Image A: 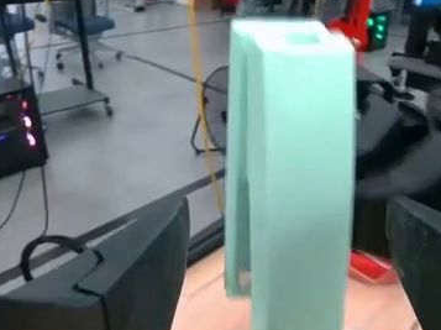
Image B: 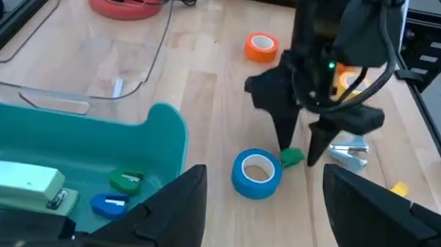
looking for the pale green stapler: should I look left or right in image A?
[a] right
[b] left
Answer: a
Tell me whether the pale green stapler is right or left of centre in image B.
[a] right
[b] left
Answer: b
